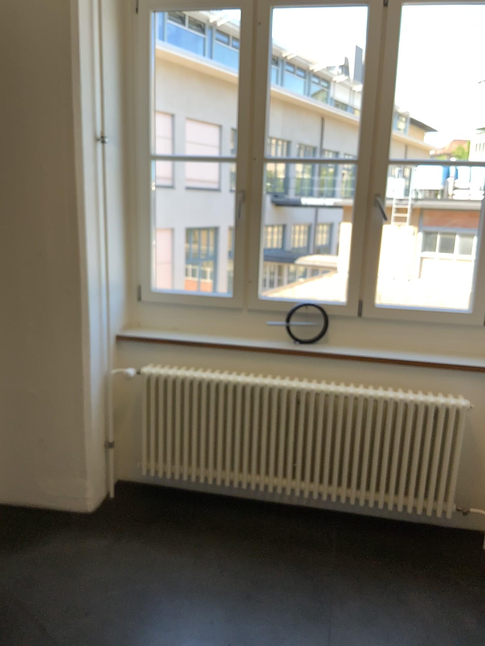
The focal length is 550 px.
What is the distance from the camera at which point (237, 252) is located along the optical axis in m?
2.96

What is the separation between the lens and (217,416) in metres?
2.80

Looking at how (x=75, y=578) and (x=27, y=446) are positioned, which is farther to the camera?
(x=27, y=446)

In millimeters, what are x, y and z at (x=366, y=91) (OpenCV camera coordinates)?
(614, -1108, 2684)

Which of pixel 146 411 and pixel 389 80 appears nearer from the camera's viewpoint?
pixel 389 80

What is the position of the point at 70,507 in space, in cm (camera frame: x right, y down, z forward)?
(-89, 99, 283)

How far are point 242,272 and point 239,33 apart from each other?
1.22 m

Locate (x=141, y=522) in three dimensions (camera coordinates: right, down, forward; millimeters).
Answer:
(-505, 1042, 2752)

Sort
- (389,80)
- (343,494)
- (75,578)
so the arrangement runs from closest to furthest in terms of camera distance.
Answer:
1. (75,578)
2. (389,80)
3. (343,494)

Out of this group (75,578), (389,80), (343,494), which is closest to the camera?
(75,578)

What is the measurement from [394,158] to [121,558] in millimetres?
2300

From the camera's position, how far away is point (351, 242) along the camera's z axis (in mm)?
2842

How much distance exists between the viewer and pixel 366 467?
2703 millimetres

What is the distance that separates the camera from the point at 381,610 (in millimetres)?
2209

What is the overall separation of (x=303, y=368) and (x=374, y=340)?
0.41 metres

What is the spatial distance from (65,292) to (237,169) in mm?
1095

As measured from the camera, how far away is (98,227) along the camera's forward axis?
264 cm

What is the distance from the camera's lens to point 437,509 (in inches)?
106

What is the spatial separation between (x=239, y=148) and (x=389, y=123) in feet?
2.48

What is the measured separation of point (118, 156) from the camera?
291 centimetres

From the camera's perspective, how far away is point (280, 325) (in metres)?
3.00

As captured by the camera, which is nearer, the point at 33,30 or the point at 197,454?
the point at 33,30

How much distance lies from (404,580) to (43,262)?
2184 millimetres
